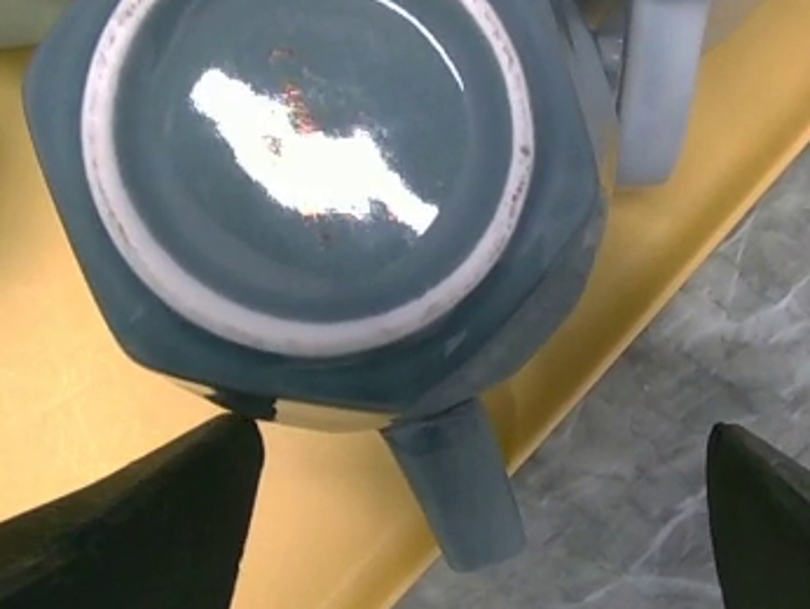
If you stuck a marker halfway between the handle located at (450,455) and the mug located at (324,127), which side of the marker would the mug be on, left or right? Format: JSON
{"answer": "left"}
From the viewpoint of someone standing in front of the camera but facing toward the lens, on which side, right or left, does the mug sit relative to the handle? Format: JSON
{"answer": "right"}
